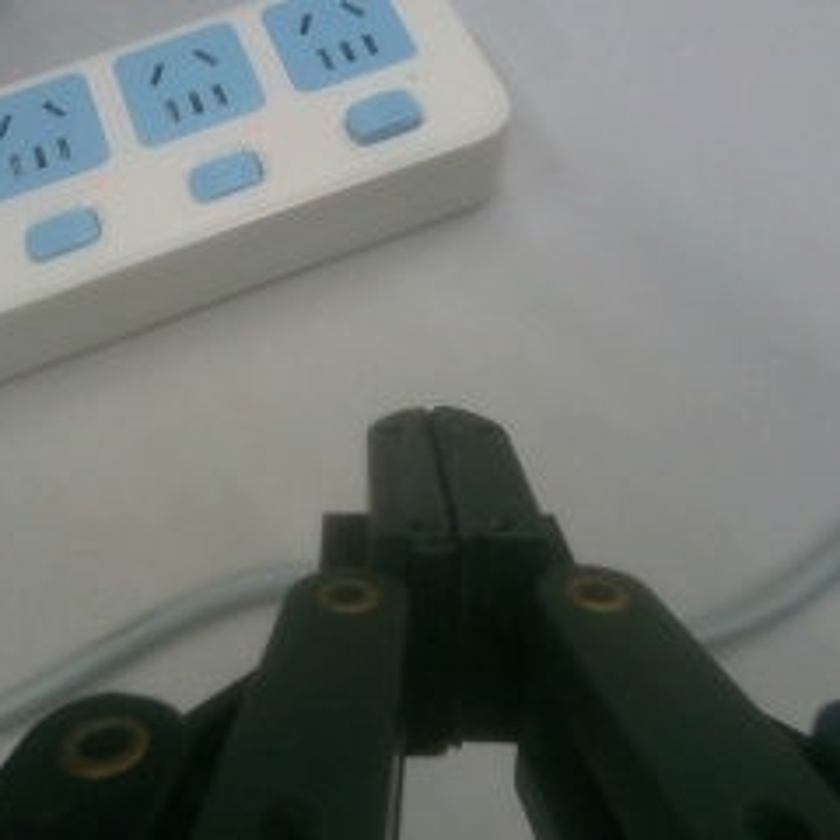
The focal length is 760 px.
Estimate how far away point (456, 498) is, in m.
0.088
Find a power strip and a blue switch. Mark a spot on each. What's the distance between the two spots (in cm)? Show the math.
Power strip: at (110, 194), depth ~ 18.6 cm
Blue switch: at (383, 117), depth ~ 18.7 cm
Gap in the image plane ~ 7.0 cm
Depth gap = 18.7 - 18.6 = 0.1 cm
Total distance = sqrt(gap in the image plane**2 + depth gap**2) = sqrt(7.0**2 + 0.1**2) = 7.0 cm
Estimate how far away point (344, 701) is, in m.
0.059
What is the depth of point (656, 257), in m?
0.206
